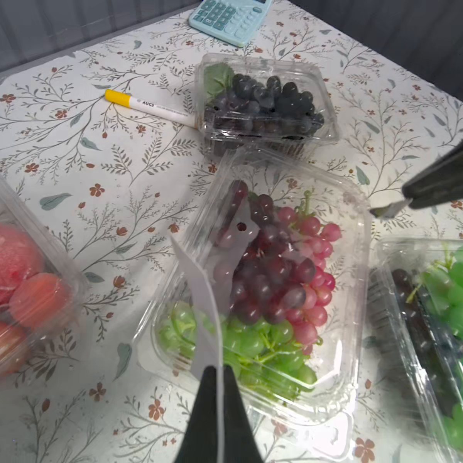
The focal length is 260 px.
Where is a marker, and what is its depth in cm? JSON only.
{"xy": [114, 97], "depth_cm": 36.2}
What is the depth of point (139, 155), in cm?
33.2
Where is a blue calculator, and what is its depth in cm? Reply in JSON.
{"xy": [230, 20], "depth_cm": 48.6}
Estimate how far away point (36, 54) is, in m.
0.421
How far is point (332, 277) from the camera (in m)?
0.240
